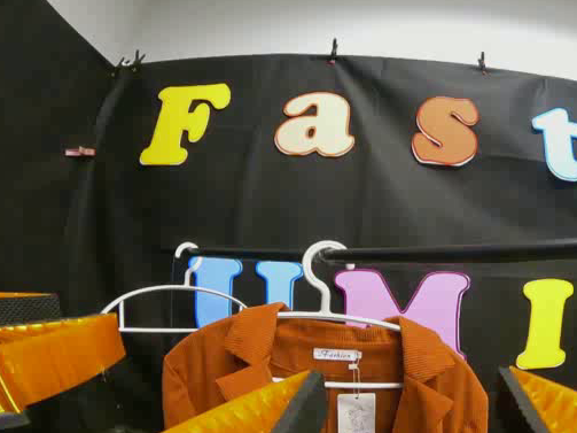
**Estimate the true distance between the spot at pixel (529, 124) and the spot at pixel (422, 381).**
About 978 millimetres

**How far is the spot at pixel (468, 208) from me, looking through this camera?**
About 873 millimetres

**Compute the depth of the spot at pixel (529, 124) in camera coordinates.**
About 913 millimetres

